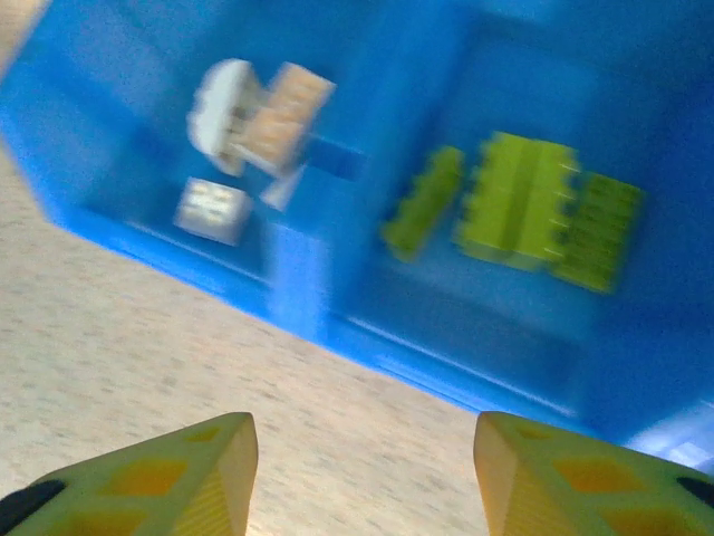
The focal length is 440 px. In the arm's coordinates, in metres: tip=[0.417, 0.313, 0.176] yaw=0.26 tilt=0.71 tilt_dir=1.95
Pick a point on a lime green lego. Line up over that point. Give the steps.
Lime green lego: pixel (405, 233)
Where the gripper would land: (392, 401)
Error right in the image: about 0.010 m
Error up in the image: about 0.089 m
Image right, in the arm's axes = (cos(yaw), sin(yaw)) = (cos(0.26), sin(0.26)) = (0.966, 0.257)
Image up, in the arm's axes = (-sin(yaw), cos(yaw)) = (-0.257, 0.966)
Move = error right * image right + error up * image up = 0.010 * (0.966, 0.257) + 0.089 * (-0.257, 0.966) = (-0.013, 0.089) m
Target = tip + move = (0.417, 0.313) + (-0.013, 0.089) = (0.404, 0.402) m
Length of the move = sqrt((-0.013)^2 + 0.089^2) = 0.090 m
Already lined up (within 0.02 m)? 0.090 >= 0.02, so no
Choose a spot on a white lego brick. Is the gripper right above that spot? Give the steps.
White lego brick: pixel (212, 211)
Where the gripper would land: (392, 401)
Error right in the image: about -0.103 m
Error up in the image: about 0.108 m
Image right, in the arm's axes = (cos(yaw), sin(yaw)) = (cos(0.26), sin(0.26)) = (0.966, 0.257)
Image up, in the arm's axes = (-sin(yaw), cos(yaw)) = (-0.257, 0.966)
Move = error right * image right + error up * image up = -0.103 * (0.966, 0.257) + 0.108 * (-0.257, 0.966) = (-0.127, 0.078) m
Target = tip + move = (0.417, 0.313) + (-0.127, 0.078) = (0.290, 0.391) m
Length of the move = sqrt((-0.127)^2 + 0.078^2) = 0.149 m
Lined up (within 0.02 m)? 0.149 >= 0.02, so no
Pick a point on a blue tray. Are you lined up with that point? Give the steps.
Blue tray: pixel (600, 78)
Where the gripper would land: (392, 401)
Error right in the image: about 0.129 m
Error up in the image: about 0.184 m
Image right, in the arm's axes = (cos(yaw), sin(yaw)) = (cos(0.26), sin(0.26)) = (0.966, 0.257)
Image up, in the arm's axes = (-sin(yaw), cos(yaw)) = (-0.257, 0.966)
Move = error right * image right + error up * image up = 0.129 * (0.966, 0.257) + 0.184 * (-0.257, 0.966) = (0.077, 0.211) m
Target = tip + move = (0.417, 0.313) + (0.077, 0.211) = (0.494, 0.524) m
Length of the move = sqrt(0.077^2 + 0.211^2) = 0.225 m
Lined up (within 0.02 m)? 0.225 >= 0.02, so no
